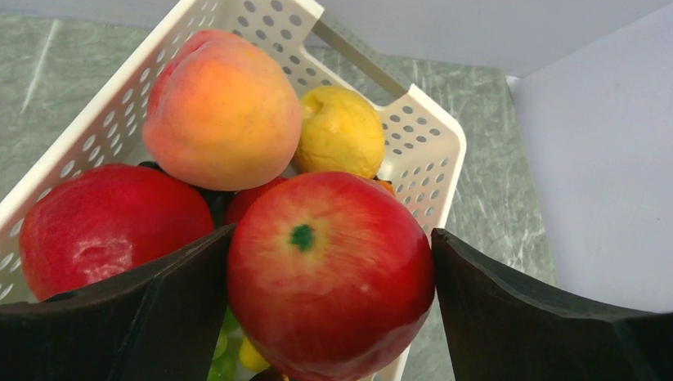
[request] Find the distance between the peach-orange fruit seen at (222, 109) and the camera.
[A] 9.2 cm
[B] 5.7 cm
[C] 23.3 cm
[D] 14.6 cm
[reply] [D]
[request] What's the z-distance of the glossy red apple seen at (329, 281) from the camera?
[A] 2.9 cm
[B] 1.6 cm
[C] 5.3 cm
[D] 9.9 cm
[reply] [D]
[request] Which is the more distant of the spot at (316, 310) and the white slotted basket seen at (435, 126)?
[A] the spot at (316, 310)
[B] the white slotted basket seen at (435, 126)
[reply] [B]
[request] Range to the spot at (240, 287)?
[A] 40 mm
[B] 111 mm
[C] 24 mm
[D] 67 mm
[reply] [B]
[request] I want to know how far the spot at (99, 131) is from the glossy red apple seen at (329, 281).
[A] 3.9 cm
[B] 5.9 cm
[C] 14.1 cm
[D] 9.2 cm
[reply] [C]
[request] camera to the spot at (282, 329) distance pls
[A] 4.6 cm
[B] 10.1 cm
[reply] [B]
